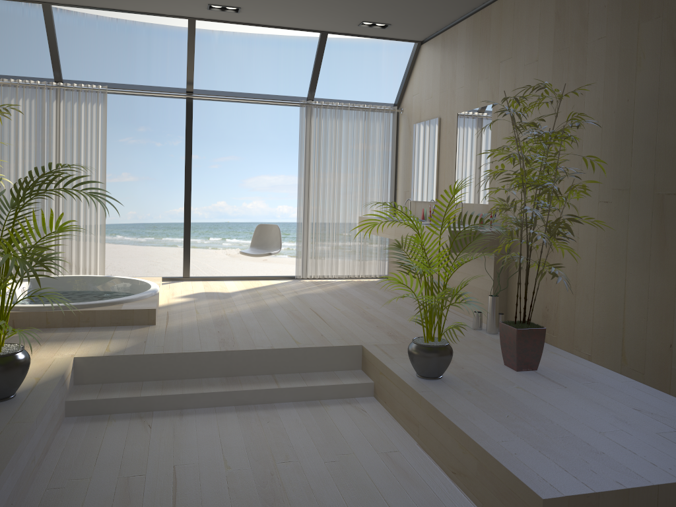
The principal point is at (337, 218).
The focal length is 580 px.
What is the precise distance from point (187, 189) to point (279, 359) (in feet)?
10.6

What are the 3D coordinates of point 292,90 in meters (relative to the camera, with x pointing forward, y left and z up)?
(16.91, 1.31, 3.69)

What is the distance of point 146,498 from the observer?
2453 millimetres

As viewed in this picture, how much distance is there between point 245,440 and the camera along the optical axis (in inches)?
120

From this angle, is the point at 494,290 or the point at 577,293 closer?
the point at 577,293

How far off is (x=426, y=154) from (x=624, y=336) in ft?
10.6

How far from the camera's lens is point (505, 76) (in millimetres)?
4835

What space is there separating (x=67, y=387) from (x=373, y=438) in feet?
5.77

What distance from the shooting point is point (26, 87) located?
599 centimetres

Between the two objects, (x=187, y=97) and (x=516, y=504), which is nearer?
(x=516, y=504)

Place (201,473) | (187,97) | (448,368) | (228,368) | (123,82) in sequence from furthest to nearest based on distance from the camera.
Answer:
(123,82) > (187,97) > (228,368) > (448,368) > (201,473)

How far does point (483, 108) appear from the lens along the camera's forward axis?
204 inches

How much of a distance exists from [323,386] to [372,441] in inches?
26.3

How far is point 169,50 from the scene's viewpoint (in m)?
16.2

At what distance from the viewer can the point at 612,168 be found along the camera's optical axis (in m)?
3.62

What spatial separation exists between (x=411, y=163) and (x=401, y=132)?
539 millimetres

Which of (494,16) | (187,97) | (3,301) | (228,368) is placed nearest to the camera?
(3,301)

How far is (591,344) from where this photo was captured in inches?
149

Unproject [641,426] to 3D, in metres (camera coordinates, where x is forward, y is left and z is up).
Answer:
(2.72, -1.41, -0.97)

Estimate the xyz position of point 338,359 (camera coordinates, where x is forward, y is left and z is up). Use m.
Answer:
(3.98, -0.01, -0.96)

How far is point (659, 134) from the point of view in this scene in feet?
10.7

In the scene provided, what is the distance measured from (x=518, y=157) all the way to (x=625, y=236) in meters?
0.80
